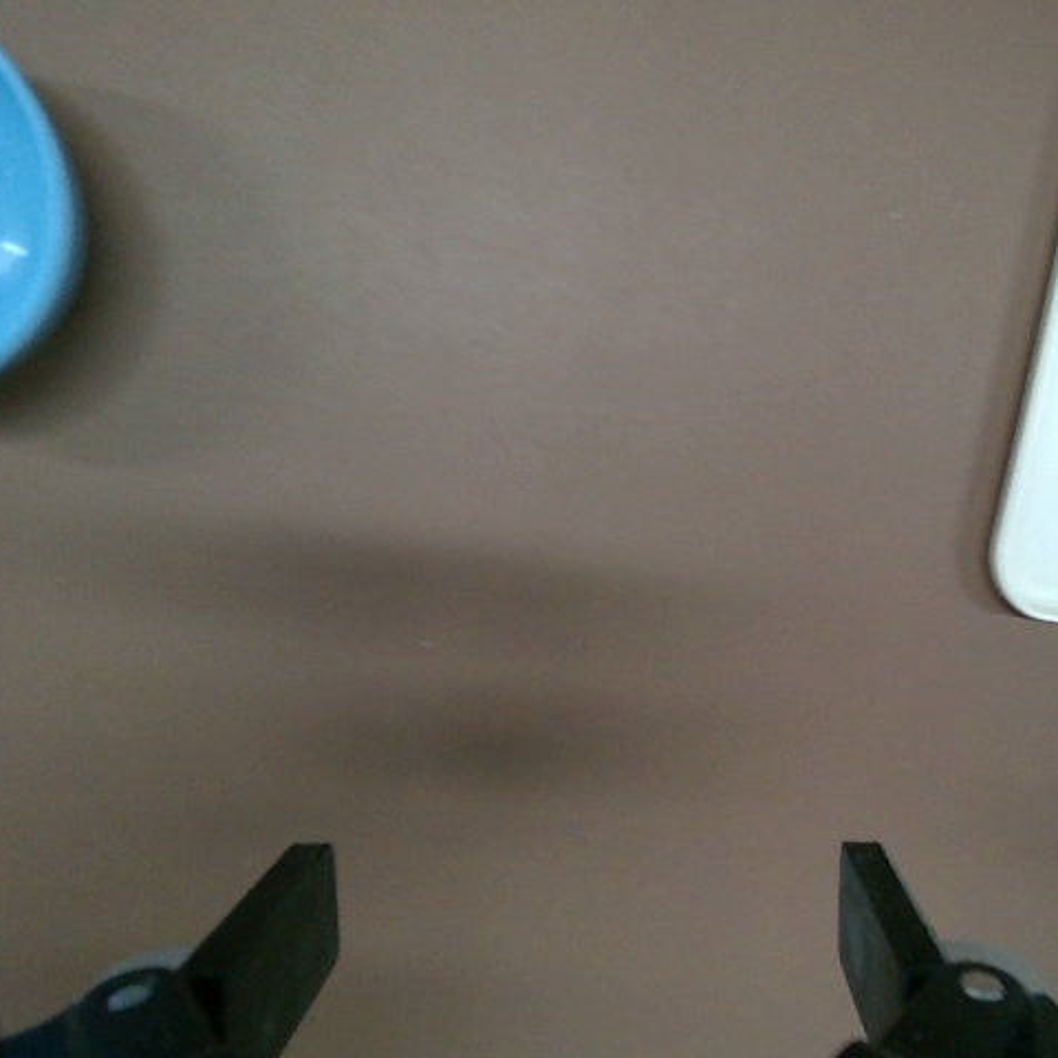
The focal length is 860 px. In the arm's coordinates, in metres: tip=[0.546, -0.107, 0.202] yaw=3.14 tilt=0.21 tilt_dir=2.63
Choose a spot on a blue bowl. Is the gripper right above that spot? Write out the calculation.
Blue bowl: pixel (7, 219)
Going straight down, the gripper lands at: (531, 596)
Error right in the picture ≈ -0.173 m
Error up in the picture ≈ 0.149 m
Picture right, in the arm's axes = (cos(yaw), sin(yaw)) = (cos(3.14), sin(3.14)) = (-1.000, 0.002)
Picture up, in the arm's axes = (-sin(yaw), cos(yaw)) = (-0.002, -1.000)
Move = error right * picture right + error up * picture up = -0.173 * (-1.000, 0.002) + 0.149 * (-0.002, -1.000) = (0.173, -0.149) m
Goal = tip + move = (0.546, -0.107) + (0.173, -0.149) = (0.719, -0.256) m
Length of the move = sqrt(0.173^2 + (-0.149)^2) = 0.228 m
Lined up (within 0.02 m)? 0.228 >= 0.02, so no
